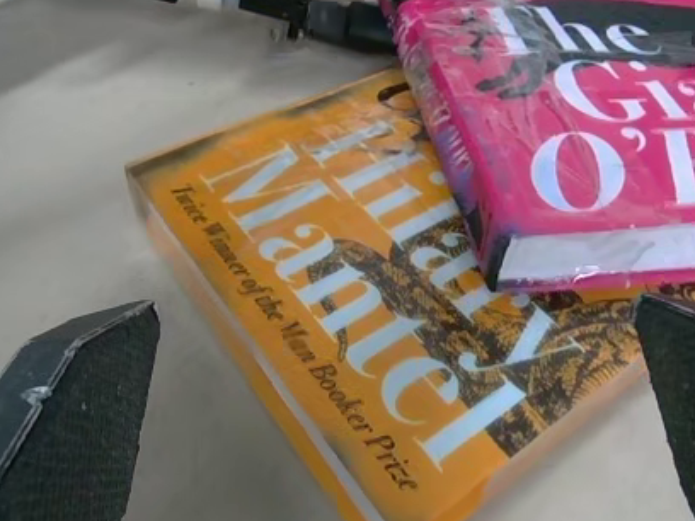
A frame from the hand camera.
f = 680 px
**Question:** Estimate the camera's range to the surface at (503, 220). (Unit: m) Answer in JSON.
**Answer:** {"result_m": 0.206}

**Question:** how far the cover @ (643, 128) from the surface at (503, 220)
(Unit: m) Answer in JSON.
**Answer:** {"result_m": 0.073}

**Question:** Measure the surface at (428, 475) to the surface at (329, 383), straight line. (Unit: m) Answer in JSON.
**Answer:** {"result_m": 0.038}

